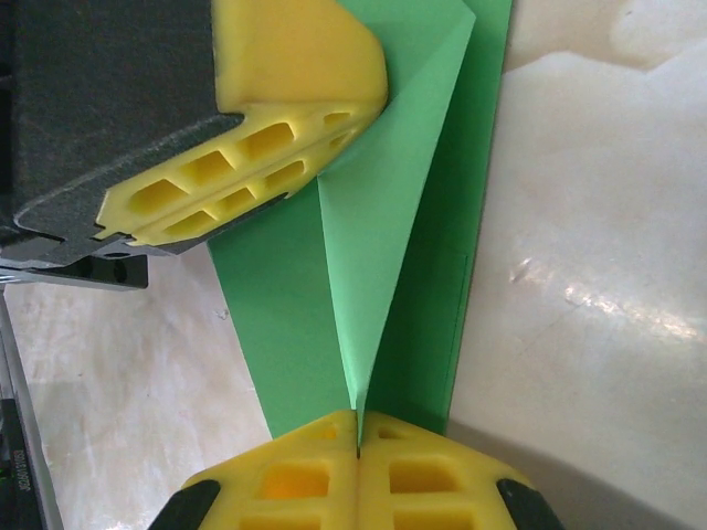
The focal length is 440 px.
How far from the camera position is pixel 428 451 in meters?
0.072

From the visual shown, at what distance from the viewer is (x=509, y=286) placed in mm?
82

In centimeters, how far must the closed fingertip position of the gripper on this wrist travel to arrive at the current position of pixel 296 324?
3.6

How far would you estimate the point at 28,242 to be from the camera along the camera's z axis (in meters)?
0.072

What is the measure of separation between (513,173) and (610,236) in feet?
0.071

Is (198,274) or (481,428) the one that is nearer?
(481,428)

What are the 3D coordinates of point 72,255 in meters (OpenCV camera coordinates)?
(-0.055, -0.003, 0.084)

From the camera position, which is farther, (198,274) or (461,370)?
(198,274)

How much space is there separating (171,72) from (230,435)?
0.374 ft

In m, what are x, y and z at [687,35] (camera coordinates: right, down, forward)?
(0.052, -0.036, 0.067)

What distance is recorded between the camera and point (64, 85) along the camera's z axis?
6.5 centimetres

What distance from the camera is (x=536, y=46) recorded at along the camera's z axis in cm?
8.4

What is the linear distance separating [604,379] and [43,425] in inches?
14.10

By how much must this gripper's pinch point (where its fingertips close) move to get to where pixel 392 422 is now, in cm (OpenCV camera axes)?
(0.7, -0.6, -1.0)

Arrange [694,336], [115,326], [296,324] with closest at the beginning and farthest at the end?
1. [694,336]
2. [296,324]
3. [115,326]

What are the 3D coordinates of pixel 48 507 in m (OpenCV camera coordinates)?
(-0.194, 0.151, 0.273)

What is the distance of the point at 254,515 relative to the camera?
2.29 inches

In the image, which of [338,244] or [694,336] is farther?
[338,244]

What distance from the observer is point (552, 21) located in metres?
0.082

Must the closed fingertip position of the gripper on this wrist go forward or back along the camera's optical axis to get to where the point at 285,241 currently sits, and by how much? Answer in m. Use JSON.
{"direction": "forward", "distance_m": 0.027}

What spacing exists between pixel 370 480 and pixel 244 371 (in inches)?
3.32

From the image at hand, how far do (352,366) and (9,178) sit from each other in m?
0.071

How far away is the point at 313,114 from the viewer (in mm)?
77

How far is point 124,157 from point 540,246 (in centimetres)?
7.1

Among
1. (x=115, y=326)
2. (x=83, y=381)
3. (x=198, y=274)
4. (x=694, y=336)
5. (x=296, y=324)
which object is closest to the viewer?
(x=694, y=336)

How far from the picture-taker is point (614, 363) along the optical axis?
69 millimetres

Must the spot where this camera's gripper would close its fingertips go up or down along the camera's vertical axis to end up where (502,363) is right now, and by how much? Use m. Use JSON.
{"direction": "up", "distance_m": 0.018}
